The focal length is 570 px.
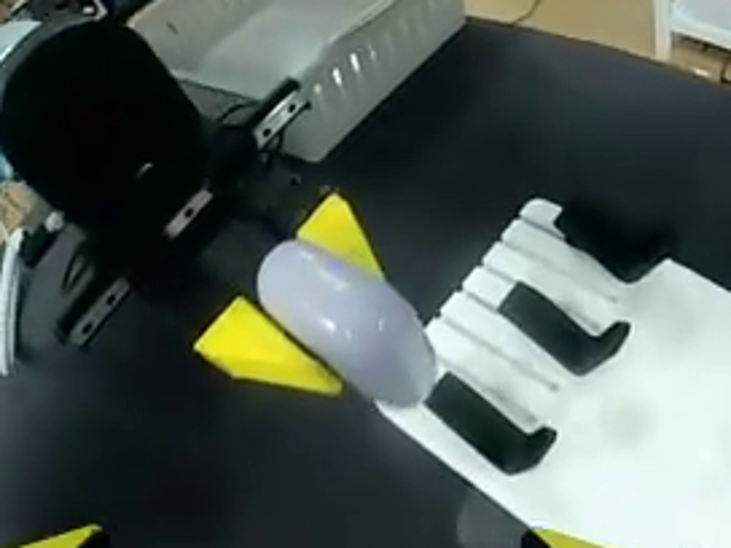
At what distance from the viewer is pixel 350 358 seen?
134 mm

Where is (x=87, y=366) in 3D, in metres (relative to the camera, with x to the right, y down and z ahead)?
(-0.207, 0.066, 0.385)

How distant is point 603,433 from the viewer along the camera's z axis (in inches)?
9.44

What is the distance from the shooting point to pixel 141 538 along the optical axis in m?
0.290

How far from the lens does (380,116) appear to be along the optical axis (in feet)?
1.442

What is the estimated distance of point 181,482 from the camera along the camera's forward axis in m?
0.304

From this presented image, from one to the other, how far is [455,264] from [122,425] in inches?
9.37

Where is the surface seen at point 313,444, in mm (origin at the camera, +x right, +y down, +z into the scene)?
(-28, 91, 294)

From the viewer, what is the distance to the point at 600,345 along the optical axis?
0.784ft

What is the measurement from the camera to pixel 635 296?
0.275 metres

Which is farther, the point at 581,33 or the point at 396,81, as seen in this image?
the point at 581,33

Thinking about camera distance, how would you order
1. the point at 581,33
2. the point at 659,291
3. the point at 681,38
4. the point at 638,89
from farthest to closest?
the point at 581,33 > the point at 681,38 > the point at 638,89 > the point at 659,291

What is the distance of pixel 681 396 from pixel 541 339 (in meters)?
0.075

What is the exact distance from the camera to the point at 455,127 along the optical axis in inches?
15.92

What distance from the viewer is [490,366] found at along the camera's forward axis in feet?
0.917

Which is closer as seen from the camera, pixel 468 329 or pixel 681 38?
pixel 468 329

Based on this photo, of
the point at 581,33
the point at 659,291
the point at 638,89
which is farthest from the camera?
the point at 581,33

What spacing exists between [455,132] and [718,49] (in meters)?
1.508

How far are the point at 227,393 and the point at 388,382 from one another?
0.216 metres

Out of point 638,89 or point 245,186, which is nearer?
point 245,186

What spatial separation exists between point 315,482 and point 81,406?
0.197m

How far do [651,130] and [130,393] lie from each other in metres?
0.398

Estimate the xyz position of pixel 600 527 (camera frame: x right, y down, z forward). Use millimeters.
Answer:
(105, 108, 216)
